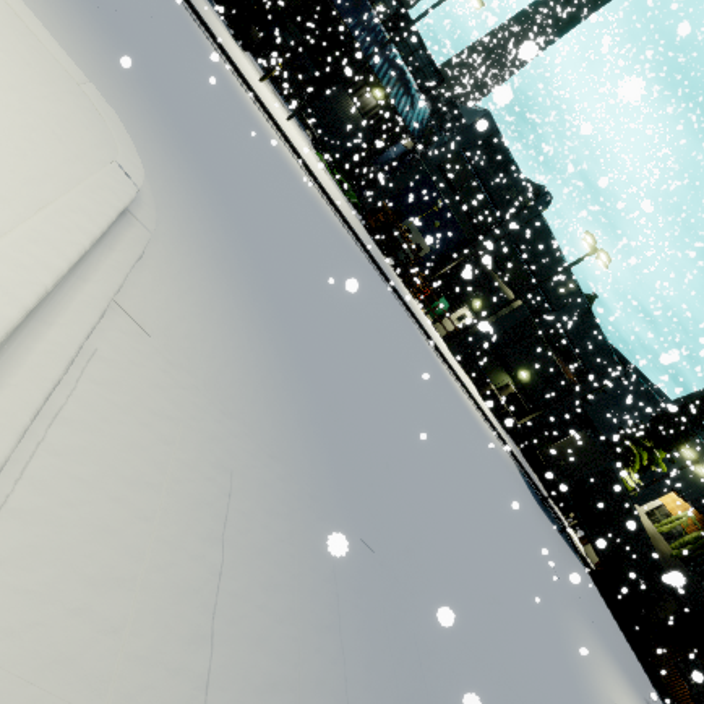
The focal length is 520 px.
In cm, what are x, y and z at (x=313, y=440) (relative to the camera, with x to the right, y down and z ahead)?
(-44, 97, 592)

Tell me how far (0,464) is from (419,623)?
15.6ft

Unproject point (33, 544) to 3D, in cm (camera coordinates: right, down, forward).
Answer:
(-144, 86, 235)

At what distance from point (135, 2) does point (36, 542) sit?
12035 millimetres

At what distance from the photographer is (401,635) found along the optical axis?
17.2 ft

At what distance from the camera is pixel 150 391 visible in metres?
3.68

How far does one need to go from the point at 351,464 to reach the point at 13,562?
4.60m

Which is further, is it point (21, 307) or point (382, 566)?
point (382, 566)

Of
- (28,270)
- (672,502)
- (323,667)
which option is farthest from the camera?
(672,502)

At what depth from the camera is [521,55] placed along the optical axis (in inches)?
83.5

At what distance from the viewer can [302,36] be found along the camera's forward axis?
114 ft

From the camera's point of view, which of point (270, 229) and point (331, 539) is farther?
point (270, 229)

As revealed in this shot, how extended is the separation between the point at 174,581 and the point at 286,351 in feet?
13.0

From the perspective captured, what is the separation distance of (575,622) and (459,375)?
12935 millimetres

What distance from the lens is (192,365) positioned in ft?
14.5

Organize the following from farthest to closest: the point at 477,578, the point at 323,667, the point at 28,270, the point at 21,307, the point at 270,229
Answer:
the point at 270,229 > the point at 477,578 > the point at 323,667 > the point at 28,270 > the point at 21,307

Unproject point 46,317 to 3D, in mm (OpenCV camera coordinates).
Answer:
(-1843, -216, 3019)

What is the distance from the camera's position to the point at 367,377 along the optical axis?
10.0 meters

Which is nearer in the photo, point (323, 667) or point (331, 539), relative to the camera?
point (331, 539)

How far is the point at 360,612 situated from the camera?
15.6ft

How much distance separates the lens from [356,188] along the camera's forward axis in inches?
1373

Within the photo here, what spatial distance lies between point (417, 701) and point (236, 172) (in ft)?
28.5

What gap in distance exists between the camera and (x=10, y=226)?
9.32 feet
